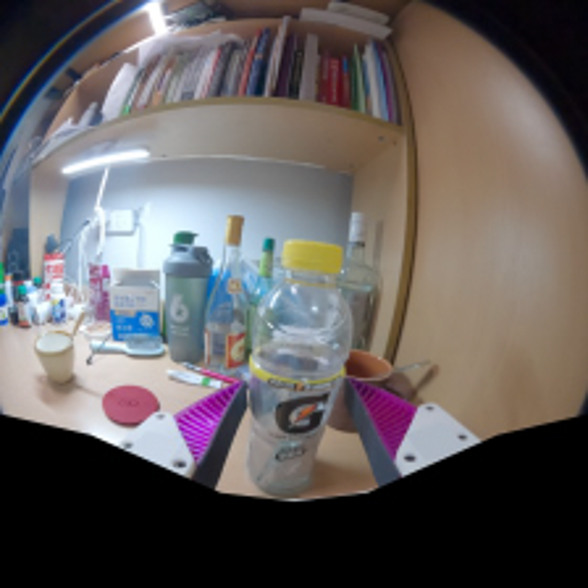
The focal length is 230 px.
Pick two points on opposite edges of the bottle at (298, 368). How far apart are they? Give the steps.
Actual size ≈ 5.9 cm
Endpoints: (250, 362), (341, 374)
Apparent size = √((341 - 250)² + (374 - 362)²) = 92 px
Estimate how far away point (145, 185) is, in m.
0.59
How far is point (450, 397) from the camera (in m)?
0.21
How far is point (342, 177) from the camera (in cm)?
69.0
